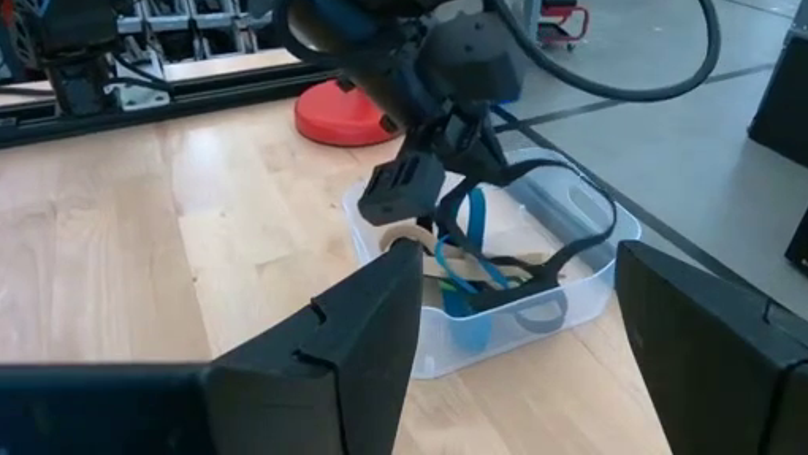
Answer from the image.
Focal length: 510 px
Query: distance left right from fingers to the bin at column 585, row 287, in mm? A rough figure will do. Tell me briefly.
Result: Roughly 73 mm right.
Query: The bin at column 585, row 287 - up or down from the gripper's centerline in the wrist image? Tell me briefly.
Result: Down, as the camera sees it.
Query: Estimate the camera's range to the bin at column 585, row 287. In mm, please. A rough figure will do. Answer in a sentence.
Result: It's roughly 367 mm from the lens.
